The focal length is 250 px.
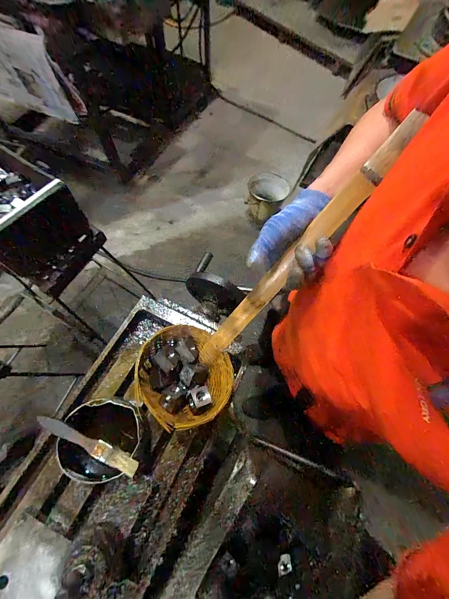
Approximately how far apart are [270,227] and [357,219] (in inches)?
3.84

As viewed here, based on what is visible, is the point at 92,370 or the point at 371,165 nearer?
the point at 371,165

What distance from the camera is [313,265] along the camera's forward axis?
30.2 cm

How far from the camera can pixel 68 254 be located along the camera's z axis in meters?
0.775

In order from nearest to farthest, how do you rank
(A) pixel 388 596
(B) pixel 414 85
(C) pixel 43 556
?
(A) pixel 388 596 → (B) pixel 414 85 → (C) pixel 43 556

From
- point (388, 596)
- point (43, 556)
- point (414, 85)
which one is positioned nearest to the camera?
point (388, 596)

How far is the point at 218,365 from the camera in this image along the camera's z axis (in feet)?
1.290

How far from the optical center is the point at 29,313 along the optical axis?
1331 mm

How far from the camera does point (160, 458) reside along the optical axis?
382 mm

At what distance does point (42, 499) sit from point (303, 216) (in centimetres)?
51.6

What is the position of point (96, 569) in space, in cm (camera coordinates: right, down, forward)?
(-16.0, 33.7, 31.7)

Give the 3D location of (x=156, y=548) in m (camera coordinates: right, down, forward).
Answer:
(-0.091, 0.334, 0.342)

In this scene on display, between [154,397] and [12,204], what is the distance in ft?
2.119

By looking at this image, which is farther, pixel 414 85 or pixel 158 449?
pixel 158 449

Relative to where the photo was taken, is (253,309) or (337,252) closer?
(337,252)

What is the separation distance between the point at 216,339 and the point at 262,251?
159 mm

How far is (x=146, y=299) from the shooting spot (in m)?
0.479

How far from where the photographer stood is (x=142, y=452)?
38.0cm

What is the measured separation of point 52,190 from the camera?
62.4 centimetres

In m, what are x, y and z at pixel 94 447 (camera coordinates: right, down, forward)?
(-0.172, 0.196, 0.336)

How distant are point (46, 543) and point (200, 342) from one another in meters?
0.321

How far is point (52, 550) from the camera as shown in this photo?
32.4 cm

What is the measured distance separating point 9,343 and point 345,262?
1.578m
